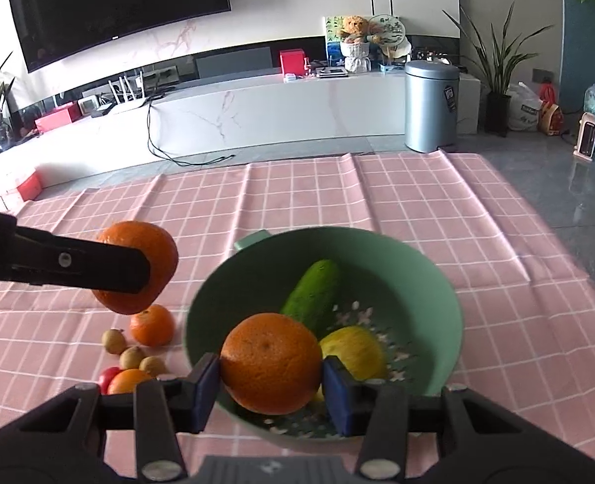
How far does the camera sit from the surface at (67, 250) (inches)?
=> 4.2 inches
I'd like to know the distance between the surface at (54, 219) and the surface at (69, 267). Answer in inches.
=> 24.5 inches
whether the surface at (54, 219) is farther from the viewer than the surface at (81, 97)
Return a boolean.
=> false
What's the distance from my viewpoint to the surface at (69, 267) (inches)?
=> 4.2 inches
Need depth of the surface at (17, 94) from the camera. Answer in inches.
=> 67.4 inches
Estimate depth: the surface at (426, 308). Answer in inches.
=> 11.3 inches
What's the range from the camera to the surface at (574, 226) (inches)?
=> 43.8 inches
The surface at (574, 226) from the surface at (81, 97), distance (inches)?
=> 100.0 inches
